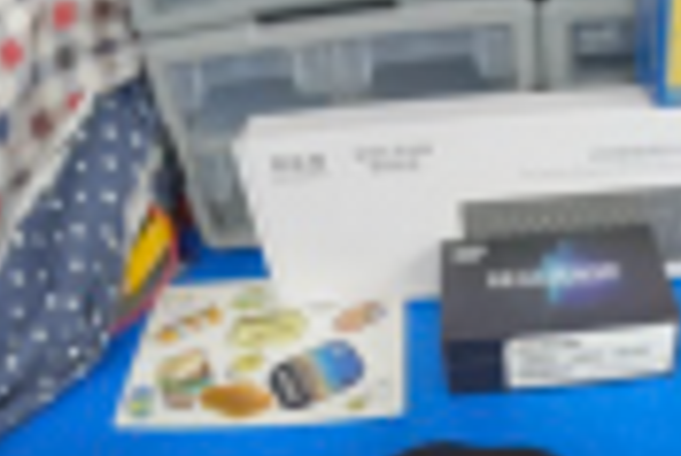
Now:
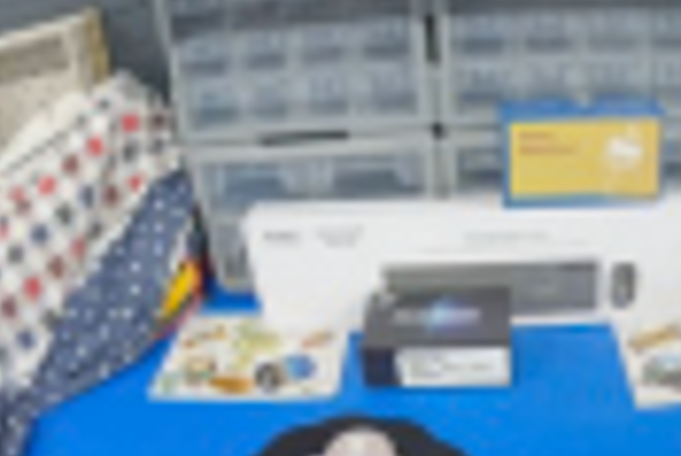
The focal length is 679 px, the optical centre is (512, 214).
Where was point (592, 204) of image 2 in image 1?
out of view
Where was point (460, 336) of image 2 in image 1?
[602, 308]
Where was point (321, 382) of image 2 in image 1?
[376, 390]
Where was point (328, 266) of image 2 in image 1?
[375, 205]
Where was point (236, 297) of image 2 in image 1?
[229, 259]
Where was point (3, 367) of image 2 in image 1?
out of view
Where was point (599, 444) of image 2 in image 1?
out of view
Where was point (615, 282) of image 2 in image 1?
out of view
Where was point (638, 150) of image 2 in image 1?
out of view
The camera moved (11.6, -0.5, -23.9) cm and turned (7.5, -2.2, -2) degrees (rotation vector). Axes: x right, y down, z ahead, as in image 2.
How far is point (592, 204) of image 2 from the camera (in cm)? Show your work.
Match in image 1: out of view, so can't triangulate
Estimated depth ≈ 66.3 cm
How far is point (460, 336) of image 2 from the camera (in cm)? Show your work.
Match in image 1: (602, 308)
Lens distortion: small
Corrected for the turn = (602, 308) rotated by (-7.5, 2.2, 2) degrees = (627, 405)
Parallax in x = 627 - 460 = 167 px
Pixels from centre = 627 - 512 = 115 px
Depth = (focal length · move right - pixels from centre · move ahead) / parallax = (679 · 11.6 - 115 · (-23.9)) / 167 = (7876.4 - (-2748.5)) / 167 = 10624.9 / 167 = 63.6 cm
